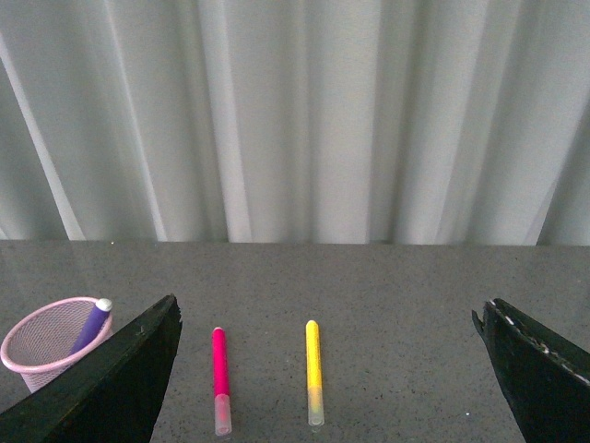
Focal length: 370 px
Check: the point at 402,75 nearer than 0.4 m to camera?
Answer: Nope
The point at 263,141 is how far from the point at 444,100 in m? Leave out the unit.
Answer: 0.274
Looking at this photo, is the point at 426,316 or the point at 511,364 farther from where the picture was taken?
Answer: point at 426,316
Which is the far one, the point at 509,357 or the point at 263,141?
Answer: point at 263,141
